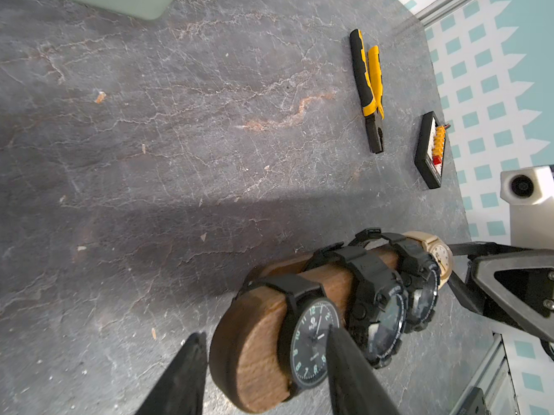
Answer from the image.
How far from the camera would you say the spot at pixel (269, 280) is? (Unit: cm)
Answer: 14.3
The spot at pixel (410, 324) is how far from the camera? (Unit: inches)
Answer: 8.3
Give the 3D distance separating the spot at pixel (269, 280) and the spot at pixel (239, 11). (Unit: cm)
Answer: 25.2
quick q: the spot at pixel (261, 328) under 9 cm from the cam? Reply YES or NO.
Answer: NO
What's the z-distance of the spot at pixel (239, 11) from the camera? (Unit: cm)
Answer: 26.7
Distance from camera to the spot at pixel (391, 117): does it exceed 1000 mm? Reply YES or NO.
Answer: NO
